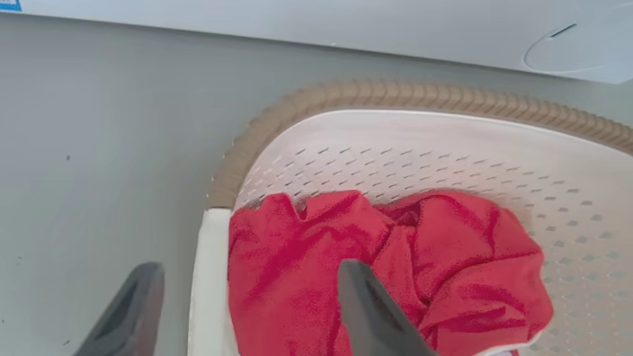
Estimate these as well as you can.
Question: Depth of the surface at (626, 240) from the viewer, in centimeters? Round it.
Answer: about 29cm

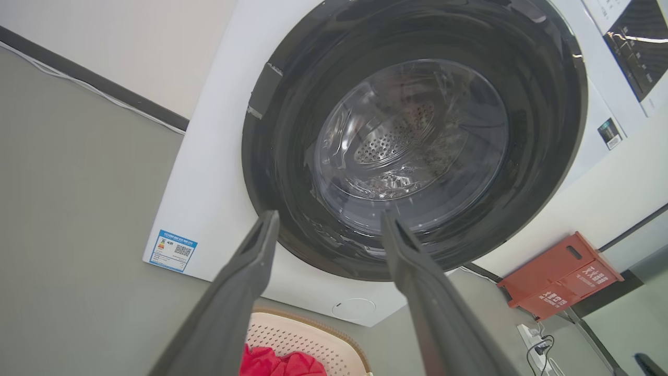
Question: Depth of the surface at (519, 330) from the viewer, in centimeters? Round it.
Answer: about 109cm

